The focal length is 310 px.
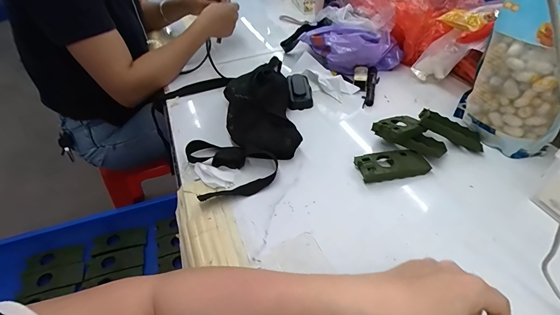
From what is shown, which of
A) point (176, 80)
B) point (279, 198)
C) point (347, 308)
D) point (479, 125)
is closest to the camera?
point (347, 308)

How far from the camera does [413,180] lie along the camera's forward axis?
449 mm

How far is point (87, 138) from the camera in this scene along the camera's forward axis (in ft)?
2.70

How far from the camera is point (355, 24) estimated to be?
63.6cm

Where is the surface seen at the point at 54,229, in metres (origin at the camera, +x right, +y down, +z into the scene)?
(-0.441, 0.142, 0.603)

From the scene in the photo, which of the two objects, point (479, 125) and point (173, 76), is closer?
point (479, 125)

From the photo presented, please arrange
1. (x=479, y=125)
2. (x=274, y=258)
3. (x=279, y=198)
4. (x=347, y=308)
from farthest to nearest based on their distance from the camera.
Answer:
(x=479, y=125) → (x=279, y=198) → (x=274, y=258) → (x=347, y=308)

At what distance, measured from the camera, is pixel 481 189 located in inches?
17.13

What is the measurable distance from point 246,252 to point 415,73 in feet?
1.71

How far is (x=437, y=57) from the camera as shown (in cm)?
63.2

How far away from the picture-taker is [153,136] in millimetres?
871

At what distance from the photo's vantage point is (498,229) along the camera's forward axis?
389 mm

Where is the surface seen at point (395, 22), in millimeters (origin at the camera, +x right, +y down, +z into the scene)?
(253, -297, 675)

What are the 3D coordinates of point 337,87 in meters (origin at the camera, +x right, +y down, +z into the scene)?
(0.117, -0.142, 0.627)

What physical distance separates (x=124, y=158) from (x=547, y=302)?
0.94 m

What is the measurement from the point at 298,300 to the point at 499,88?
0.43 meters

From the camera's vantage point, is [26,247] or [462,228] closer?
[462,228]

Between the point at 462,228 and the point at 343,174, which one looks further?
the point at 343,174

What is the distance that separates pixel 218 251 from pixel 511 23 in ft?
1.66

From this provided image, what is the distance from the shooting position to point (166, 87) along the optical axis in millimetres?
696

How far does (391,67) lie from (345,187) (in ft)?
1.27

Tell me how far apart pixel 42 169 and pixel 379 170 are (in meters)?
1.49

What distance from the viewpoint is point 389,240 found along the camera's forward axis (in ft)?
1.29
